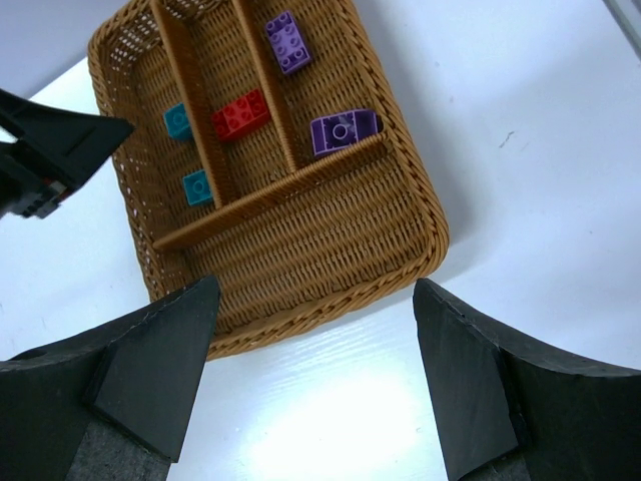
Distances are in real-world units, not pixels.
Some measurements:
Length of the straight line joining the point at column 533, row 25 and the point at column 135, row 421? Roughly 431 mm.
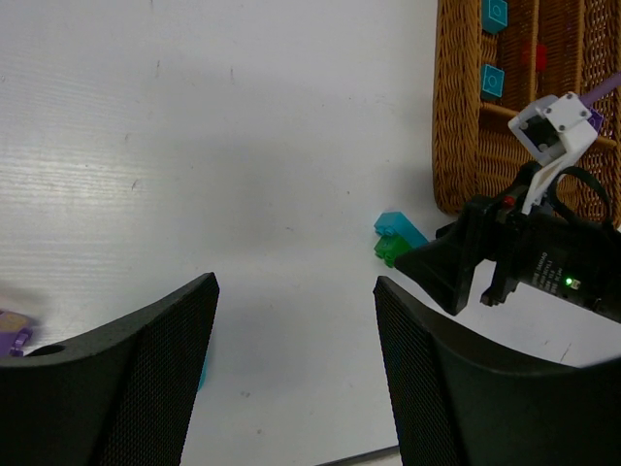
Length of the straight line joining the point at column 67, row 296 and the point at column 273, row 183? Roughly 197 mm.
